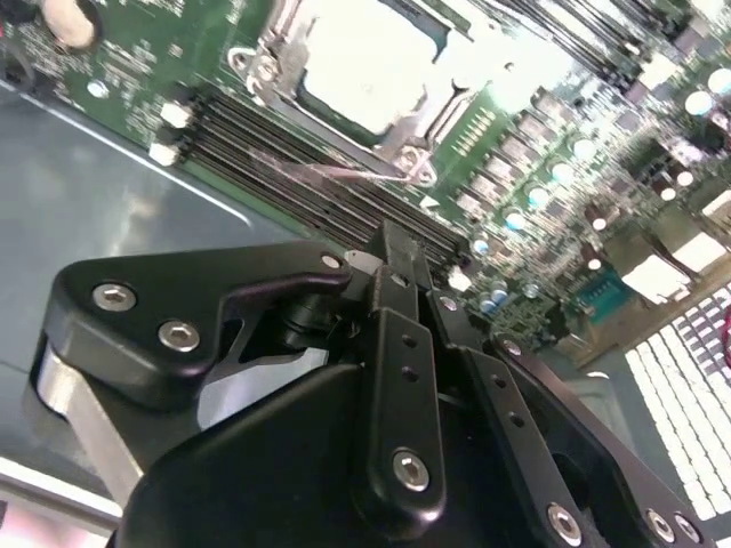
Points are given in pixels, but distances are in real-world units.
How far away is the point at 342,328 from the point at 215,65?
14.0cm

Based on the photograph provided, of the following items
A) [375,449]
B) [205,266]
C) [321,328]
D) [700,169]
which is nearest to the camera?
[375,449]

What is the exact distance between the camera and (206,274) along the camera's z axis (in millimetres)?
87

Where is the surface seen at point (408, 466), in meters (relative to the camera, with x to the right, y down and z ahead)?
(0.006, 0.028, 0.064)

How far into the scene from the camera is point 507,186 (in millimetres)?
207

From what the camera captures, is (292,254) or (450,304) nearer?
(292,254)

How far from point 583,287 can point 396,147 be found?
0.123m

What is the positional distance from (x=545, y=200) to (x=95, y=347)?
0.621ft

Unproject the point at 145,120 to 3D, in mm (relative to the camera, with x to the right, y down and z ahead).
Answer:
(-102, -70, 211)

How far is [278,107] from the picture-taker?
19.6 cm

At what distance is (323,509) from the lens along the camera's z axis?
0.060 meters

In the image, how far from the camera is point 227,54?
0.189 m

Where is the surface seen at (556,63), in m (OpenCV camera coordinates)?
(0.075, -0.081, 0.174)

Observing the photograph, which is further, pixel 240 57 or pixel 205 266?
pixel 240 57

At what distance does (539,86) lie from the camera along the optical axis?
18.0 cm

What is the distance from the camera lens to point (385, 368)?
82mm

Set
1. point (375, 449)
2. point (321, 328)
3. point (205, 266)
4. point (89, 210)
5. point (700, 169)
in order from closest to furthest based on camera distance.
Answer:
point (375, 449), point (205, 266), point (321, 328), point (700, 169), point (89, 210)

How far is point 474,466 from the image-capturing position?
79 millimetres

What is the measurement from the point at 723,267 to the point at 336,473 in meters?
0.195

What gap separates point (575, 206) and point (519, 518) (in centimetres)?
17.4

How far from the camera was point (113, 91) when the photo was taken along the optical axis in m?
0.204

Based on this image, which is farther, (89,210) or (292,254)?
(89,210)

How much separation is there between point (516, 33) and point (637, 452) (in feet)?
0.562
